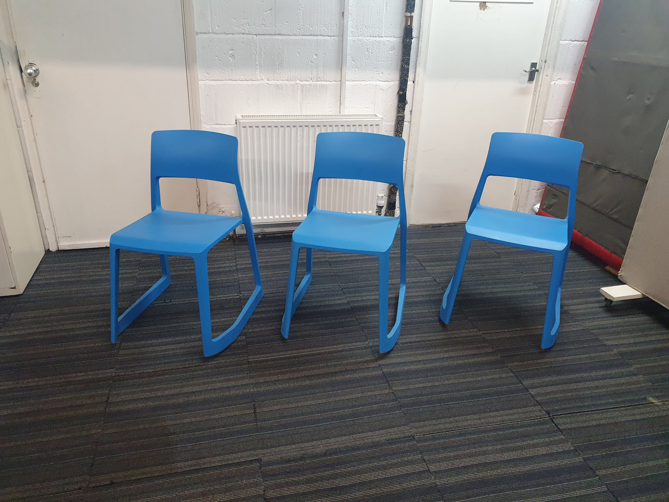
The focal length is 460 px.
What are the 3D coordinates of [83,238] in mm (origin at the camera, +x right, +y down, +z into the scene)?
(-1454, -71, 2670)

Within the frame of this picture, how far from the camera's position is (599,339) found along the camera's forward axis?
2.03m

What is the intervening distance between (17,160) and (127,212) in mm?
580

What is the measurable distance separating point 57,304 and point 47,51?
4.03ft

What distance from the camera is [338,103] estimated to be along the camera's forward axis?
2.74 meters

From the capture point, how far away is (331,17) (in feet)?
8.29

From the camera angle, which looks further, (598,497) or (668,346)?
(668,346)

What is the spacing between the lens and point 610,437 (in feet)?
5.03

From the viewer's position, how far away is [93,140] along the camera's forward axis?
8.09 feet

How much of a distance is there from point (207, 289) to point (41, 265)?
1332 millimetres

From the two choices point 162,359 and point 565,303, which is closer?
point 162,359

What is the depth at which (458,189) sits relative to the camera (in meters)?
3.13

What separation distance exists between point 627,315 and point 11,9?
127 inches

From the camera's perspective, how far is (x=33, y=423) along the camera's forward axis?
4.95 feet

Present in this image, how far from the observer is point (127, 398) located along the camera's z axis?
162cm

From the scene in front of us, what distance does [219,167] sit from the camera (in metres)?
1.95

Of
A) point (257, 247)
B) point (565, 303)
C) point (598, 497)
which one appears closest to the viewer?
point (598, 497)

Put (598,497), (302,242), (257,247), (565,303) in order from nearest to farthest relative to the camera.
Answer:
(598,497), (302,242), (565,303), (257,247)

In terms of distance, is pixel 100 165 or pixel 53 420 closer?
pixel 53 420

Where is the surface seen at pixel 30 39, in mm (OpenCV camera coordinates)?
(-1462, -1016, 2219)

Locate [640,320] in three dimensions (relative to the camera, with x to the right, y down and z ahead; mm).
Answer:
(1440, 326, 2176)

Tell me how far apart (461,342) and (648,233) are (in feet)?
3.56

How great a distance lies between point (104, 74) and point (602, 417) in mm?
2680
